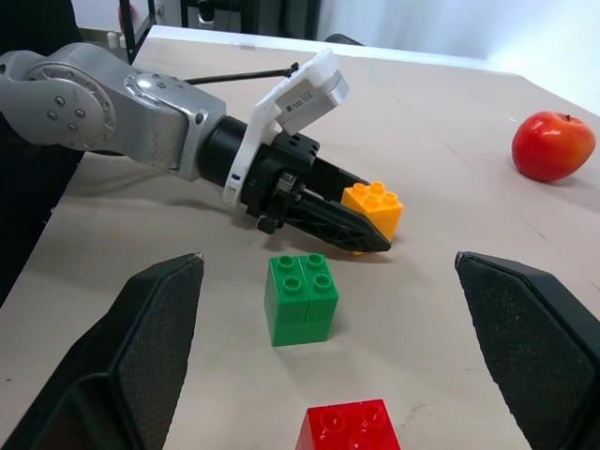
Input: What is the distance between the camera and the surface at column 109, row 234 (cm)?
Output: 24.4
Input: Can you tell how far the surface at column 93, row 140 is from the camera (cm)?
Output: 22.6
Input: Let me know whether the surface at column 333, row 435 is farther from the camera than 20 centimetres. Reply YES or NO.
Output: NO
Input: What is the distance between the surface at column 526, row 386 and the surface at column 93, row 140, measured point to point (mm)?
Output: 244
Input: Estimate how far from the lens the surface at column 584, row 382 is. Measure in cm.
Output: 6.0
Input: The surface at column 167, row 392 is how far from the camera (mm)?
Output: 73
